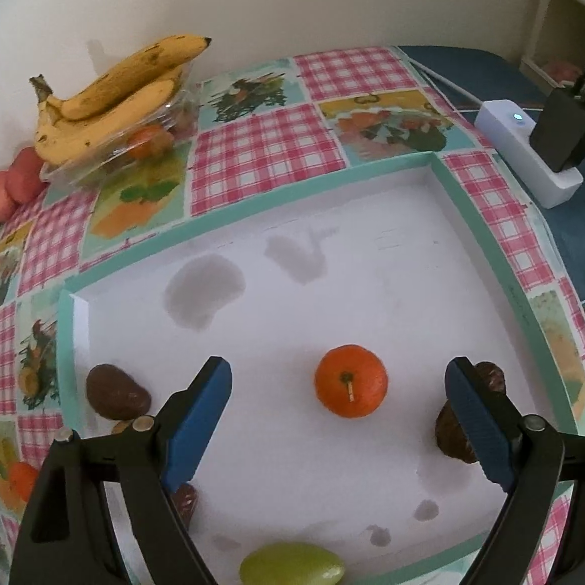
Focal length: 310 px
Input: Could a parallel gripper set to 0.7 inches close around the orange at (350, 375)?
Output: no
Input: the orange at (350, 375) vs the white tray, which is further away
Answer in a sentence.
Output: Between the orange at (350, 375) and the white tray, the object deeper in the scene is the white tray.
